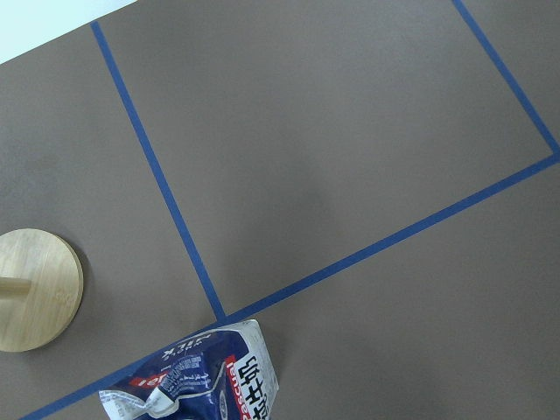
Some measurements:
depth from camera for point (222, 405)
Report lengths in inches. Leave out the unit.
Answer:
9.1
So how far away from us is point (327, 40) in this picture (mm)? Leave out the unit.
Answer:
478
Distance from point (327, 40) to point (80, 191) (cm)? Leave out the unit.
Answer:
33.3
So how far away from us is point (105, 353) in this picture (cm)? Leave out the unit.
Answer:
42.2
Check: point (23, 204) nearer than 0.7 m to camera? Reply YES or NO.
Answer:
YES
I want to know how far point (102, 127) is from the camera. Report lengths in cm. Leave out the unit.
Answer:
47.3
